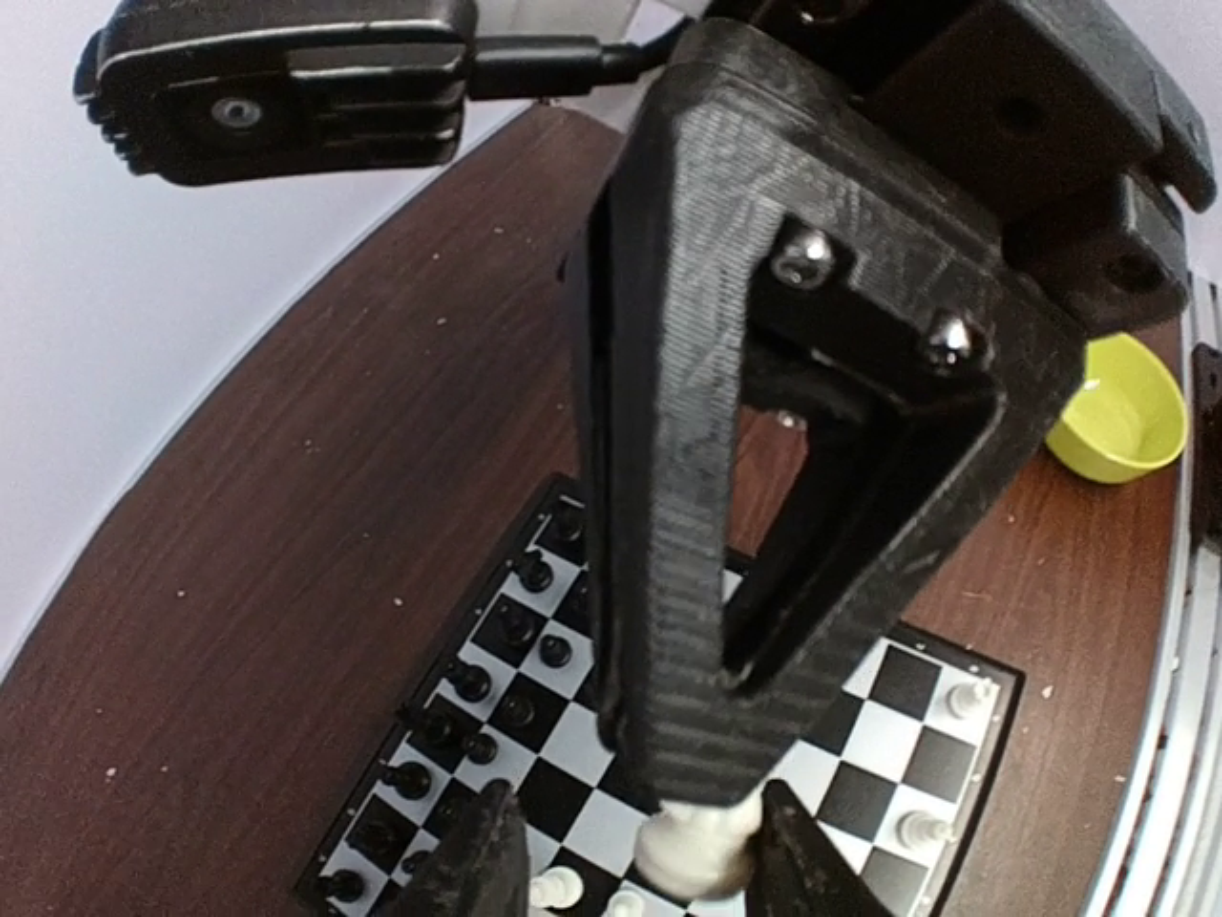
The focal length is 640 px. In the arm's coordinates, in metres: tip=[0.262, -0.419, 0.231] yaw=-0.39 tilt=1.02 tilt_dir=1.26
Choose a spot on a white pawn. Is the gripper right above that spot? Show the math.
White pawn: pixel (969, 698)
Spot straight below the gripper: (689, 842)
Error right in the image ≈ 0.140 m
Error up in the image ≈ 0.056 m
Image right, in the arm's axes = (cos(yaw), sin(yaw)) = (cos(-0.39), sin(-0.39)) = (0.925, -0.380)
Image up, in the arm's axes = (-sin(yaw), cos(yaw)) = (0.380, 0.925)
Move = error right * image right + error up * image up = 0.140 * (0.925, -0.380) + 0.056 * (0.380, 0.925) = (0.151, -0.001) m
New position = tip + move = (0.262, -0.419) + (0.151, -0.001) = (0.413, -0.420) m
Length of the move = sqrt(0.151^2 + (-0.001)^2) = 0.151 m
Lined up (within 0.02 m)? 0.151 >= 0.02, so no
